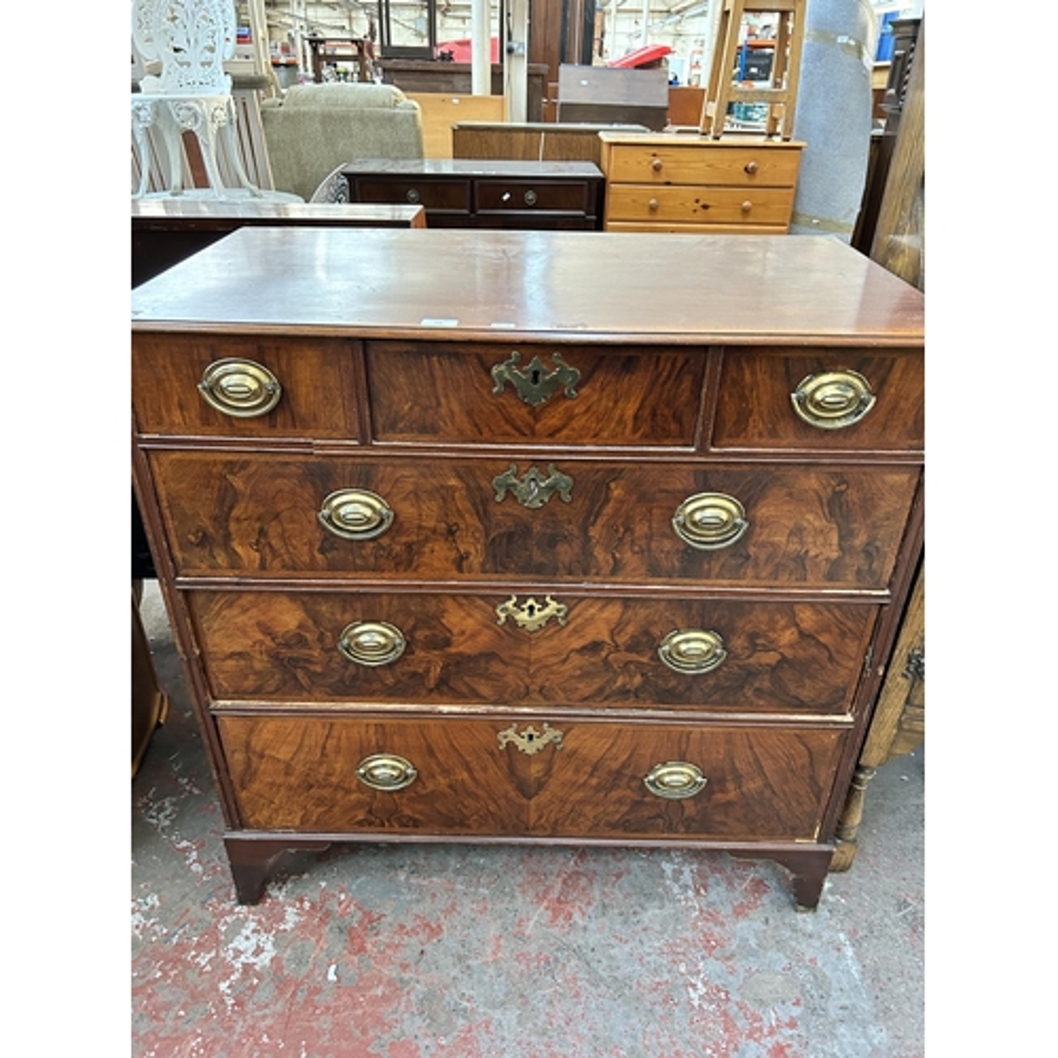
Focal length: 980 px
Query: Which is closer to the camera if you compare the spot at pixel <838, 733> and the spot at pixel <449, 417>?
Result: the spot at pixel <449, 417>
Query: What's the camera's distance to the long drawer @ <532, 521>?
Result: It's 1.16 m away.
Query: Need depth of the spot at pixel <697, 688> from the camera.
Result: About 1.26 m from the camera.
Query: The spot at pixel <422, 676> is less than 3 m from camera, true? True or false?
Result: True
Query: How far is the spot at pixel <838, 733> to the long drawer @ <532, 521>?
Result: They're about 0.50 m apart.
